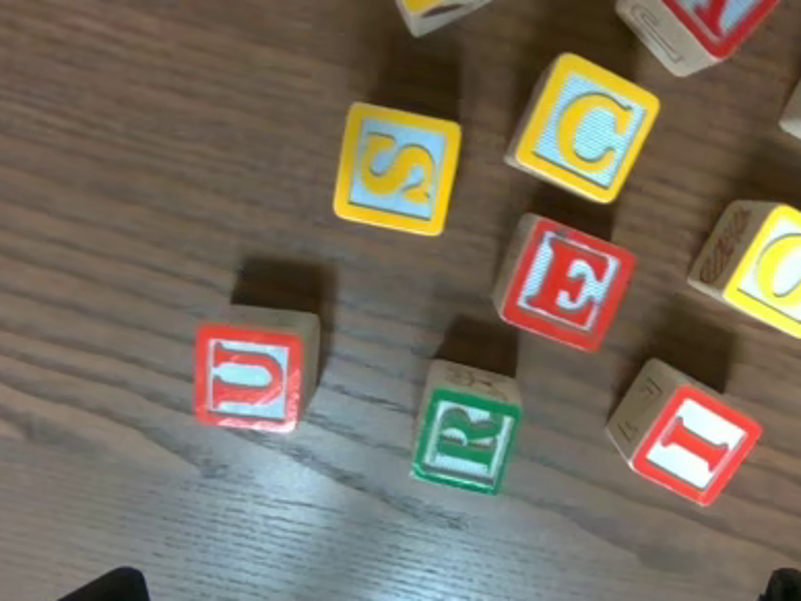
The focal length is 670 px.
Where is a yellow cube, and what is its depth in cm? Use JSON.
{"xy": [399, 145], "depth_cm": 17.5}
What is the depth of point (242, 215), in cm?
20.8
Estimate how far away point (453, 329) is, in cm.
21.9
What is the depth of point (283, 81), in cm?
19.8
